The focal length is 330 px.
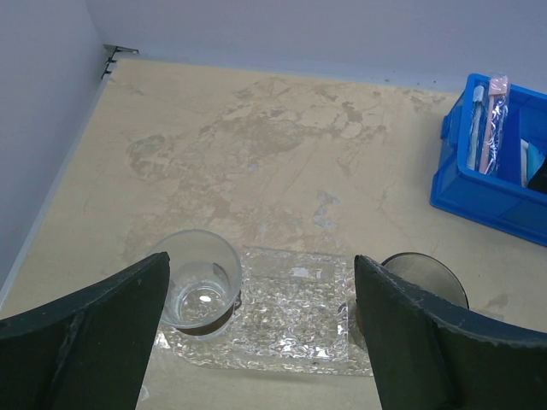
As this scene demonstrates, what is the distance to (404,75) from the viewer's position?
23.67 inches

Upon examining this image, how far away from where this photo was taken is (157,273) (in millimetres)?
133

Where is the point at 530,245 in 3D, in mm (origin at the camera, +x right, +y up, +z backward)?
(337, -51, -441)

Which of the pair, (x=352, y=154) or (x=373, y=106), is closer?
(x=352, y=154)

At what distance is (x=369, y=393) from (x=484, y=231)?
0.872 feet

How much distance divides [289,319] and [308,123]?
29.9 cm

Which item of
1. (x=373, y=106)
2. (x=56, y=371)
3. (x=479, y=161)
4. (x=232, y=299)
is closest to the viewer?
(x=56, y=371)

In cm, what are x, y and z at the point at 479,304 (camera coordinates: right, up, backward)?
(24.0, -11.6, -39.4)

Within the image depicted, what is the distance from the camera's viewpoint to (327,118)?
529 mm

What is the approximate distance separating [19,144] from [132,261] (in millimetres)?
207

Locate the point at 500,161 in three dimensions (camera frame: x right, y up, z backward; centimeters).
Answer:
(31.5, 6.6, -46.9)

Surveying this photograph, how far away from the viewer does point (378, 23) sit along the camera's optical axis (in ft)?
1.728

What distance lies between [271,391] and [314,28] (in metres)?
0.523

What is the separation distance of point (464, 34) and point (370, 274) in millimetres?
580

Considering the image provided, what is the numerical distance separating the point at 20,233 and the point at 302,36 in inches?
19.72

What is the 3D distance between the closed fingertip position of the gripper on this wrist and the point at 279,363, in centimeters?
23.8

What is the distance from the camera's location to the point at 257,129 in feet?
1.654

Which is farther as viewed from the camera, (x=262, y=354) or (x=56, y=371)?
(x=262, y=354)

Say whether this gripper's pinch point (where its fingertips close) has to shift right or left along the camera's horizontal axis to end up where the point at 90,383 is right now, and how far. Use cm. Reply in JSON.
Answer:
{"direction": "left", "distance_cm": 4.0}

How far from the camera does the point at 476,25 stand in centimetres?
52.1

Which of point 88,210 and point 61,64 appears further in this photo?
point 61,64

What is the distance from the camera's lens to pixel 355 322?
1.213ft

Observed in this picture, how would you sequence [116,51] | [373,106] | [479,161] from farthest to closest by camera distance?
[116,51] > [373,106] > [479,161]

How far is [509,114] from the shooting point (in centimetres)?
49.7

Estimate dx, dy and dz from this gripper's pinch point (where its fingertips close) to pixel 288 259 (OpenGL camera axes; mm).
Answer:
(20, -38, -255)

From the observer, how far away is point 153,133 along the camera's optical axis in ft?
1.586

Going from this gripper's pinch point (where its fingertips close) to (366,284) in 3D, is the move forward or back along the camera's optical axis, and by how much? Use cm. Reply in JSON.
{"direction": "back", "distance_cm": 2.0}
